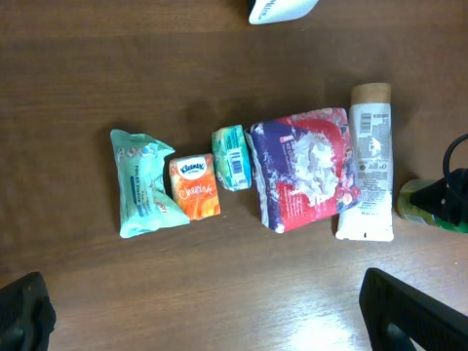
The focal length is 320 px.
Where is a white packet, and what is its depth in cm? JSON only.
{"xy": [365, 223], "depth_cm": 43.3}
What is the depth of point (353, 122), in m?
0.423
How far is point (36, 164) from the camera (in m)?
0.368
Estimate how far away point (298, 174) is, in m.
0.368
